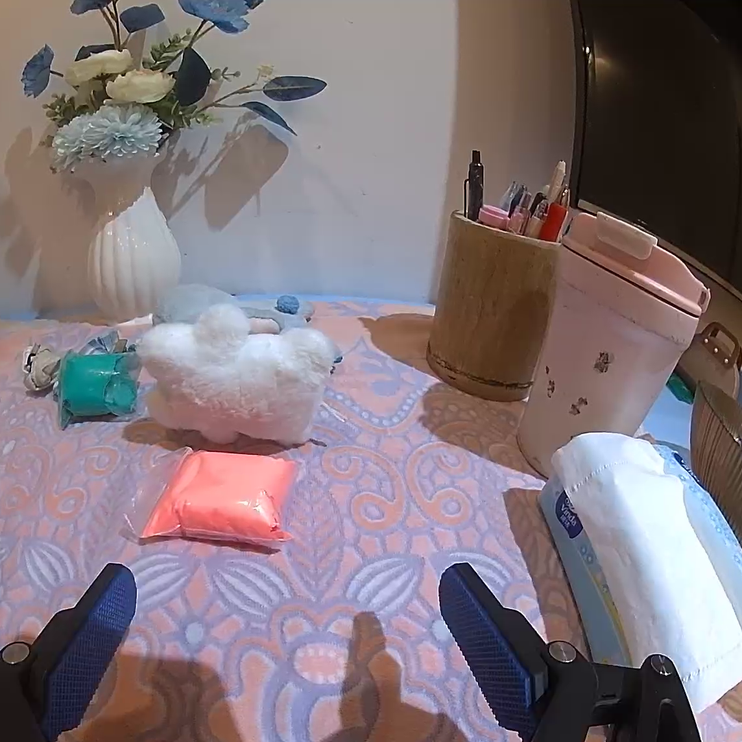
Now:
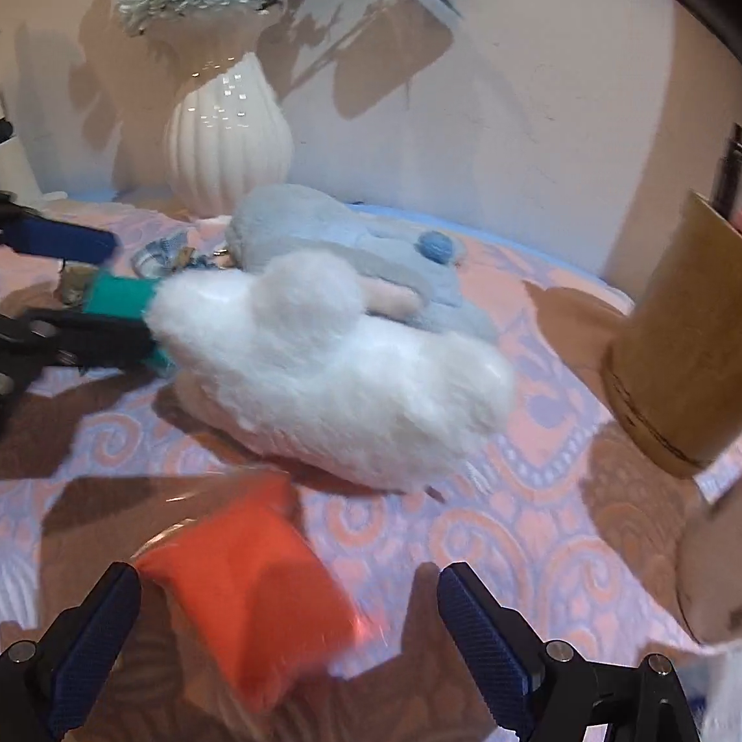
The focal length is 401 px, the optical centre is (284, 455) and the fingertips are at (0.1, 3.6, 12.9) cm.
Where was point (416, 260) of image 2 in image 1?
[275, 314]
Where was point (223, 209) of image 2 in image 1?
[136, 313]
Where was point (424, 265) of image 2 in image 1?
[281, 316]
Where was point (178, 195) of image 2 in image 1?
[100, 306]
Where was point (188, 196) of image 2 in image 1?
[109, 306]
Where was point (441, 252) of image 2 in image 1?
[291, 307]
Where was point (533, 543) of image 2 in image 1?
[393, 454]
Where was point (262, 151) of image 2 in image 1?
[161, 263]
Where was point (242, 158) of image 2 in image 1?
[148, 270]
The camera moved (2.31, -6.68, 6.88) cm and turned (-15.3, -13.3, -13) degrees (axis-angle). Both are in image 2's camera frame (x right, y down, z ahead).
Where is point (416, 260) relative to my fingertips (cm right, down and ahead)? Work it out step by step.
Match in image 1: (275, 314)
Lens distortion: too large to triangulate
Depth ≈ 13.9 cm
Right of the camera ≈ 5.2 cm
Down from the camera ≈ -7.7 cm
From the fingertips = (right, down, depth) - fingertips = (5.2, -7.7, 13.9) - (0.1, 3.6, 12.9) = (5.1, -11.3, 1.0) cm
Between the fingers? no
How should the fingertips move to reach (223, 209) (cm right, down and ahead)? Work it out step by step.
Match in image 1: (136, 313)
Lens distortion: too large to triangulate
Depth ≈ 23.7 cm
Right of the camera ≈ -4.2 cm
Down from the camera ≈ -17.0 cm
From the fingertips = (right, down, depth) - fingertips = (-4.2, -17.0, 23.7) - (0.1, 3.6, 12.9) = (-4.3, -20.6, 10.8) cm
Between the fingers? no
